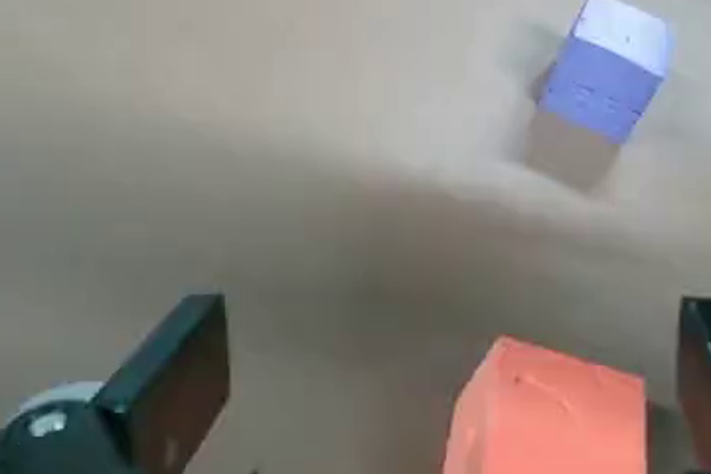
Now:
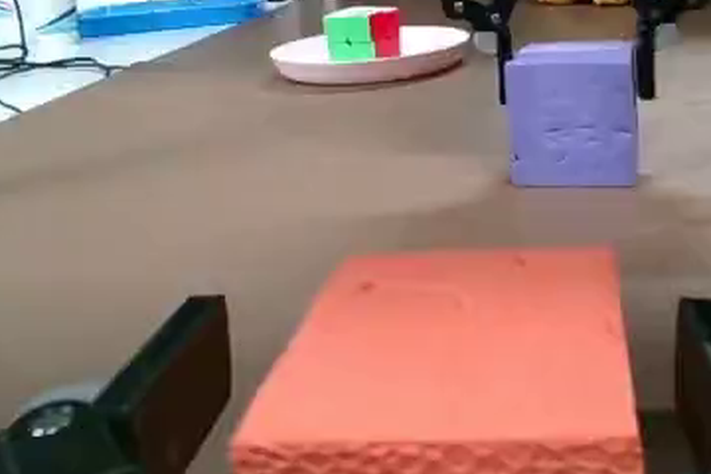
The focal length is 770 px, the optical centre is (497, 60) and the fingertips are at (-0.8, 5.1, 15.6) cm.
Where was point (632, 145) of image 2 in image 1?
[635, 120]
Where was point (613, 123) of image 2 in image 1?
[631, 105]
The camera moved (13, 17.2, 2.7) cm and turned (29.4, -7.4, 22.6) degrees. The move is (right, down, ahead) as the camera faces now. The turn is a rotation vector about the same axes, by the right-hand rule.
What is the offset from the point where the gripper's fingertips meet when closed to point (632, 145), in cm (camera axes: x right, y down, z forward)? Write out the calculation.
Match in image 1: (635, 120)
Lens distortion: small
Without the rotation = (635, 120) rotated by (-29.4, 7.4, -22.6) degrees = (879, 475)
Shift in y = 475 - 145 = 330 px
Pixels from centre = 475 - 60 = 415 px
Depth = (focal length * move down - pixels from centre * move ahead) / shift = (770 * 17.2 - 415 * 2.7) / 330 = (13244 - 1120.5) / 330 = 12123.5 / 330 = 36.7 cm
Right of the camera = (x - centre x) * depth / focal length = (632 - 497) * 36.7 / 770 = 6.4 cm
Down from the camera = (y - centre y) * depth / focal length = (145 - 60) * 36.7 / 770 = 4.1 cm
From the fingertips = (right, down, depth) - fingertips = (6.4, 4.1, 36.7) - (-0.8, 5.1, 15.6) = (7.2, -1.0, 21.1) cm
Between the fingers? no
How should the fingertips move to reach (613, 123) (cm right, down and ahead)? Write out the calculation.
Match in image 1: (631, 105)
Lens distortion: small
Without the rotation = (631, 105) rotated by (-29.4, 7.4, -22.6) degrees = (864, 458)
Shift in y = 458 - 123 = 335 px
Pixels from centre = 458 - 60 = 398 px
Depth = (focal length * move down - pixels from centre * move ahead) / shift = (770 * 17.2 - 398 * 2.7) / 335 = (13244 - 1074.6) / 335 = 12169.4 / 335 = 36.3 cm
Right of the camera = (x - centre x) * depth / focal length = (613 - 497) * 36.3 / 770 = 5.5 cm
Down from the camera = (y - centre y) * depth / focal length = (123 - 60) * 36.3 / 770 = 3.0 cm
From the fingertips = (right, down, depth) - fingertips = (5.5, 3.0, 36.3) - (-0.8, 5.1, 15.6) = (6.3, -2.1, 20.7) cm
Between the fingers? no
